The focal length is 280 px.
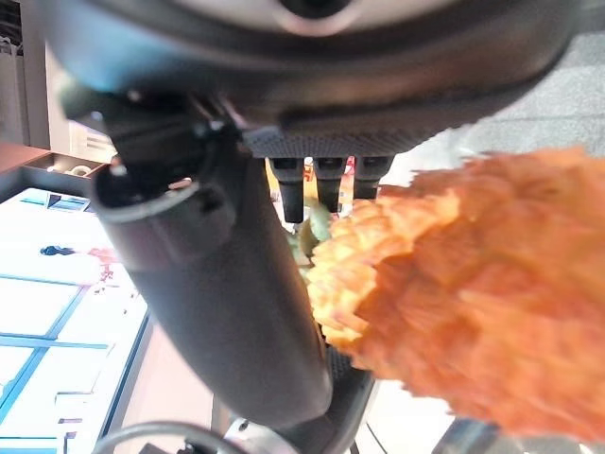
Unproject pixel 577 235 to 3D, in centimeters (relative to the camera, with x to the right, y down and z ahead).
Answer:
(7.7, 0.0, 8.0)

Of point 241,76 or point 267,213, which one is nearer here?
point 241,76

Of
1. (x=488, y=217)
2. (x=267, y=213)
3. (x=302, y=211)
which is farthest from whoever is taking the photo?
(x=302, y=211)

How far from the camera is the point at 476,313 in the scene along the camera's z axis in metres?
0.089

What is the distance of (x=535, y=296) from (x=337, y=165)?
0.084m

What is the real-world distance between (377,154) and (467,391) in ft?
0.278

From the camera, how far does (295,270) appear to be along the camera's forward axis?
0.088 meters

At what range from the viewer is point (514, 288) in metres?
0.086

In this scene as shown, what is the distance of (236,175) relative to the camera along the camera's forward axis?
0.061 metres

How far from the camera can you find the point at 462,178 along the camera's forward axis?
4.12 inches

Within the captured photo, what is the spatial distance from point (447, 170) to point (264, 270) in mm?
85

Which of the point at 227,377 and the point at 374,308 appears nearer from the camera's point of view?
the point at 227,377

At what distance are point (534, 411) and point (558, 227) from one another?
0.055 meters

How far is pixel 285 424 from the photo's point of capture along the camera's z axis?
0.413 feet

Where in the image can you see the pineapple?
(473, 284)

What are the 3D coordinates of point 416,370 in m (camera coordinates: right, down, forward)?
(0.041, 0.048, 0.103)

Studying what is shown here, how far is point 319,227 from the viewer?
17.3 centimetres

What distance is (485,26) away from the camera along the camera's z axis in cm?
4.6
